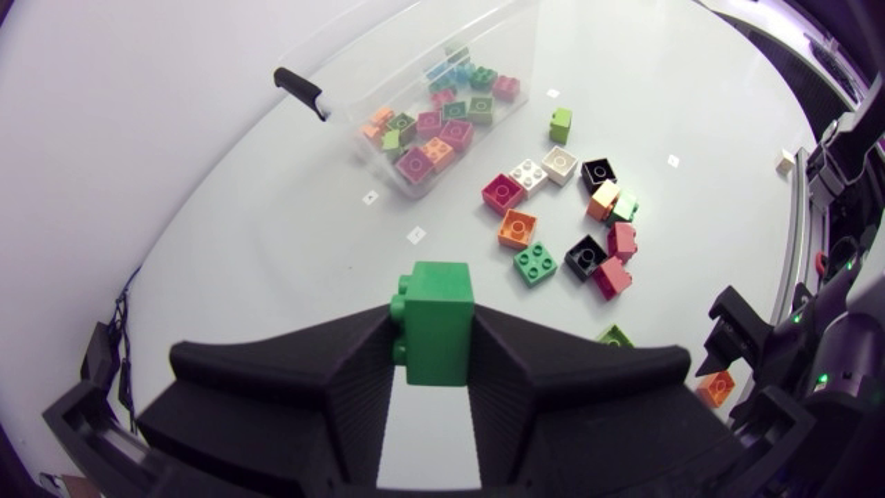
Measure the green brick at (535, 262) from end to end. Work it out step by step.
Real size ≈ 3.3 cm
Opposite edges: (520, 272), (550, 254)
Size in the image = √((550 - 520)² + (272 - 254)²) = 35 px
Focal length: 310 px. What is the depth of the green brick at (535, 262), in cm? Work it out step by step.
Distance = focal length × real size / size in the image = 310 × 3.3 / 35 = 29.2 cm
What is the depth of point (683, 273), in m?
0.25
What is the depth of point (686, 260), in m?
0.25
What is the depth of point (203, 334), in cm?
35.8
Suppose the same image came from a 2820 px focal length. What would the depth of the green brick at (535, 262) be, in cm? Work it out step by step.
Distance = focal length × real size / size in the image = 2820 × 3.3 / 35 = 265.9 cm
